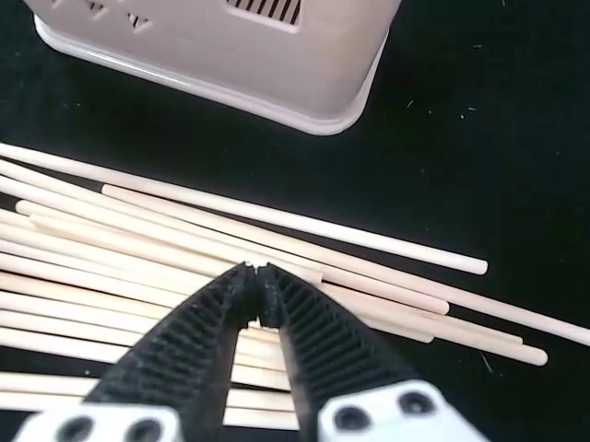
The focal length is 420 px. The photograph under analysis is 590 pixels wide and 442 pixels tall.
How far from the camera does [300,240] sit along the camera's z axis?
0.157 meters

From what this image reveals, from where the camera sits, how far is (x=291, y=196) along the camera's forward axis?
0.164 meters

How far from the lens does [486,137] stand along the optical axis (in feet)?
0.566

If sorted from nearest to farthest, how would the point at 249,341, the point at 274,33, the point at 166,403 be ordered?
the point at 166,403 → the point at 274,33 → the point at 249,341

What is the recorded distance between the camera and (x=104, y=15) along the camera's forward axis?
0.460 ft

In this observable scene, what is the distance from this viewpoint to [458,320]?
0.501ft

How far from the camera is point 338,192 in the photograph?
16.5 cm

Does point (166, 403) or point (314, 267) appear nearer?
point (166, 403)

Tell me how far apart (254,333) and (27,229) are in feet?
0.295

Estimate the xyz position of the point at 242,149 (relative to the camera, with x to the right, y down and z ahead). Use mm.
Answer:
(-19, -26, 167)

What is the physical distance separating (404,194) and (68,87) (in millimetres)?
141

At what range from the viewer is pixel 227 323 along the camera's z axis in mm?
106

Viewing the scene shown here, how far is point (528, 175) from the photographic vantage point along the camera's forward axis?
0.170 meters

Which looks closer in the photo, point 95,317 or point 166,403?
point 166,403

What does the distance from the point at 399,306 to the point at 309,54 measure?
92 mm

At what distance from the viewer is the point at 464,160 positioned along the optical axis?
170mm

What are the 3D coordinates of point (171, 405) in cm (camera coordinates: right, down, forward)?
(-2.2, 3.6, 7.9)

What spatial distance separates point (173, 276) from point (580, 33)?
0.203 meters

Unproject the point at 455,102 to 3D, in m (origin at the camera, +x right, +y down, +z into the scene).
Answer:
(0.069, -0.047, 0.175)

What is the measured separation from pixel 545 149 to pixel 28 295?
0.679 ft

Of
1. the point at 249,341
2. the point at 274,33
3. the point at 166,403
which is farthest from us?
the point at 249,341

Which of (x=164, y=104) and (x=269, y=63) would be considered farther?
(x=164, y=104)
